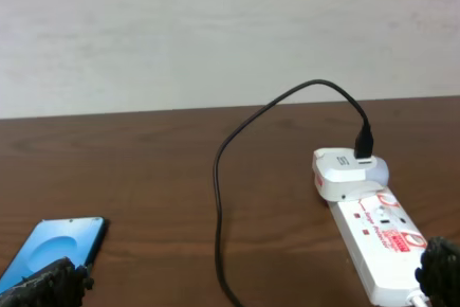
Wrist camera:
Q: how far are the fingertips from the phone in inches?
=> ~11.4 inches.
